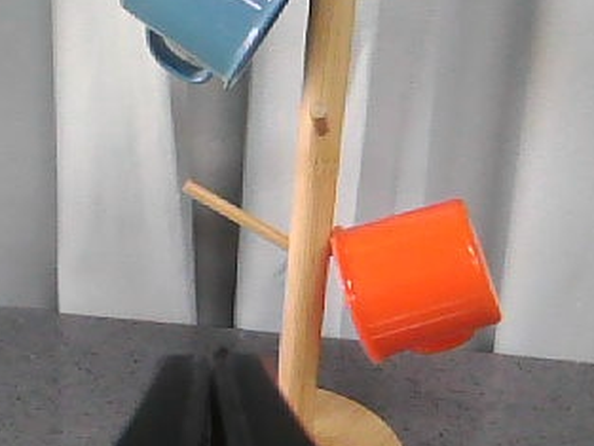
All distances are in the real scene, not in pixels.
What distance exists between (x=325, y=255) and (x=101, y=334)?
0.235 meters

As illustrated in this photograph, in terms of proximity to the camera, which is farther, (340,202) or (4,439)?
(340,202)

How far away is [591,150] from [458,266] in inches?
7.53

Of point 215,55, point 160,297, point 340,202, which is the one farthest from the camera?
point 160,297

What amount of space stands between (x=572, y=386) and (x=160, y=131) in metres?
0.323

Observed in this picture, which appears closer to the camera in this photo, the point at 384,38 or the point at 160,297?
the point at 384,38

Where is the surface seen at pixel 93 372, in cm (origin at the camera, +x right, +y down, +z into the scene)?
(-13.5, 10.0, 61.4)

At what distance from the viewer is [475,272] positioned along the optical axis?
46.8 centimetres

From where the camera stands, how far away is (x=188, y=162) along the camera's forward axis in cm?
65.2

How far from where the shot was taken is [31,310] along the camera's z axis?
68.2 centimetres

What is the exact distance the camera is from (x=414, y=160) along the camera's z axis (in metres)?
0.635

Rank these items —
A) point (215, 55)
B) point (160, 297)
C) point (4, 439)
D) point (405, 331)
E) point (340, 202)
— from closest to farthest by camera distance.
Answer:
point (215, 55) → point (405, 331) → point (4, 439) → point (340, 202) → point (160, 297)

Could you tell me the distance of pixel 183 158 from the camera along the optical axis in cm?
63.9

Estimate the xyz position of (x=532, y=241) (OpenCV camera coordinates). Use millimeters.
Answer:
(156, 12, 646)

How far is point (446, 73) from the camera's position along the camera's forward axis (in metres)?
0.612

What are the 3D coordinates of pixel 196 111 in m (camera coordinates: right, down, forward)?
(-0.070, -0.078, 0.643)

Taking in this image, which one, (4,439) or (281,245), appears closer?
(281,245)

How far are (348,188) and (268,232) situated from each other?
150mm

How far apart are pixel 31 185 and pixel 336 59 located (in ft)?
1.061

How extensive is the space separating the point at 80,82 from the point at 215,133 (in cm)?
10.3

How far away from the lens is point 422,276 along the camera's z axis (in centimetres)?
46.5

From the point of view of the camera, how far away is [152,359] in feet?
2.085

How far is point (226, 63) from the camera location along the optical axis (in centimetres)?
43.2
